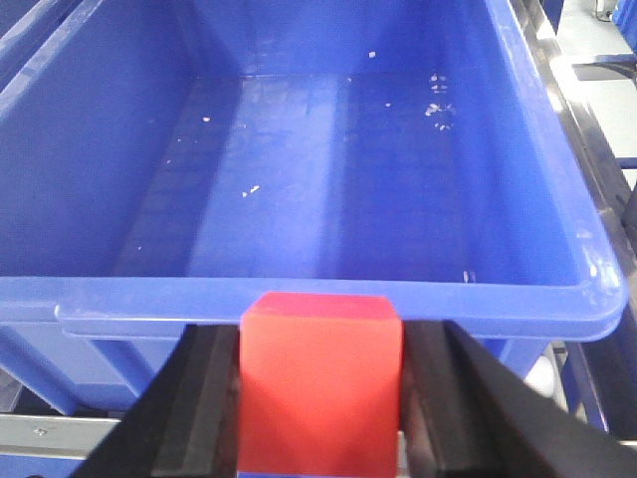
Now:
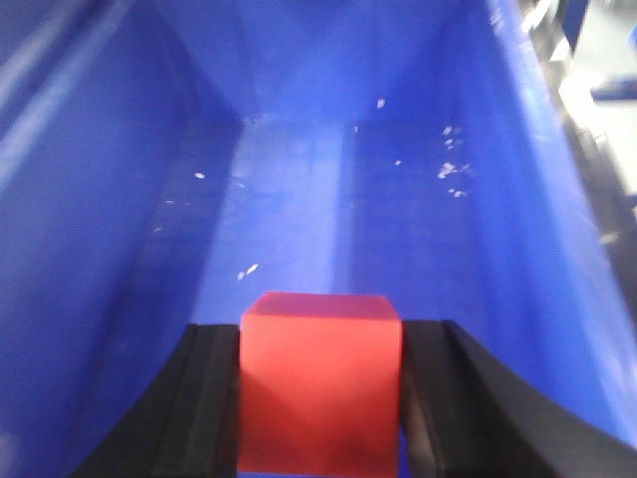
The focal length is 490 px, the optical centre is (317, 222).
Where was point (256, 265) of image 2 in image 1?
[258, 186]
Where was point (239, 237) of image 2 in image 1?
[242, 166]
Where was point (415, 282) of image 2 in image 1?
[402, 195]
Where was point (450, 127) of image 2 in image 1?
[436, 76]
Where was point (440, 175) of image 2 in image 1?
[426, 113]
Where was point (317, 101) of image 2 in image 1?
[313, 54]
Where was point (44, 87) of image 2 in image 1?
[71, 13]
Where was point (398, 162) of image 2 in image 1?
[388, 104]
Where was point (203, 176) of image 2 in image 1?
[210, 120]
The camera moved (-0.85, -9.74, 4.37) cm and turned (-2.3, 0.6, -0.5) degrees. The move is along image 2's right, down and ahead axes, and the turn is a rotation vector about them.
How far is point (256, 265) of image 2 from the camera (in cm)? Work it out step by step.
Match in image 1: (258, 186)
Lens distortion: small
Without the rotation = (258, 186) rotated by (2.3, -0.6, 0.5) degrees = (253, 166)
Disparity in y = 166 - 265 = -99 px
Pixels from centre = 166 - 222 = -56 px
Depth = (focal length * move down - pixels from centre * move ahead) / disparity = (490 * (-9.74) - (-56) * 4.37) / (-99) = (-4772.6 - (-244.72)) / (-99) = -4527.88 / (-99) = 45.7 cm
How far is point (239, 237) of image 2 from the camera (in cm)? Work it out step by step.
Match in image 1: (242, 166)
Lens distortion: small
Without the rotation = (242, 166) rotated by (2.3, -0.6, 0.5) degrees = (237, 145)
Disparity in y = 145 - 237 = -92 px
Pixels from centre = 145 - 222 = -77 px
Depth = (focal length * move down - pixels from centre * move ahead) / disparity = (490 * (-9.74) - (-77) * 4.37) / (-92) = (-4772.6 - (-336.49)) / (-92) = -4436.11 / (-92) = 48.2 cm
